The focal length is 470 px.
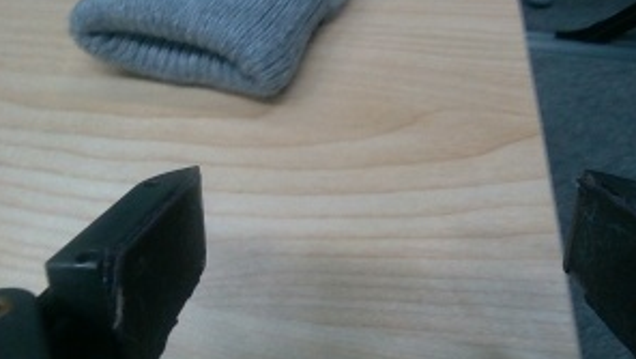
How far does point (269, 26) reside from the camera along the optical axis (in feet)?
0.55

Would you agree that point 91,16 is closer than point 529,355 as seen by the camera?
No

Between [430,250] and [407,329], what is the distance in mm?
25

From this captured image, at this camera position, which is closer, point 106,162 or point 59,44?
point 106,162

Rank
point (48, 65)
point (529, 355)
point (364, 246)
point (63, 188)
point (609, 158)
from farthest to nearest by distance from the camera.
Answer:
point (609, 158)
point (48, 65)
point (63, 188)
point (364, 246)
point (529, 355)

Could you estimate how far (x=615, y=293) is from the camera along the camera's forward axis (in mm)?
79

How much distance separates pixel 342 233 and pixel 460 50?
103 millimetres

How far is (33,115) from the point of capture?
180mm

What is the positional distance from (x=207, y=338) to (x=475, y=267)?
2.92 inches

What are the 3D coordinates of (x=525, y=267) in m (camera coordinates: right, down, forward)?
(0.058, 0.025, 0.128)

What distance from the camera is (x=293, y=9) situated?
0.576 ft

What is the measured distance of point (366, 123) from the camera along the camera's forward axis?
0.549 feet

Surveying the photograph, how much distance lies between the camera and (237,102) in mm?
178

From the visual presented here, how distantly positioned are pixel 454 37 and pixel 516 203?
3.52 inches

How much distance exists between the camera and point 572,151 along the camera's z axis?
35.45 inches

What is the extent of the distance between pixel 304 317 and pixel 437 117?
3.44 inches

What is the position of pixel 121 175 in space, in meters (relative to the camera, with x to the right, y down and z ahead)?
(-0.065, -0.001, 0.158)

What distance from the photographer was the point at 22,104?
18.4 centimetres

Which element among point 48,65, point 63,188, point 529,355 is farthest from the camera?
point 48,65

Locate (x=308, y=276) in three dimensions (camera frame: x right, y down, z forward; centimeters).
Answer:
(-0.3, 2.7, 13.0)

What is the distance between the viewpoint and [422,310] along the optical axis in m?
0.12
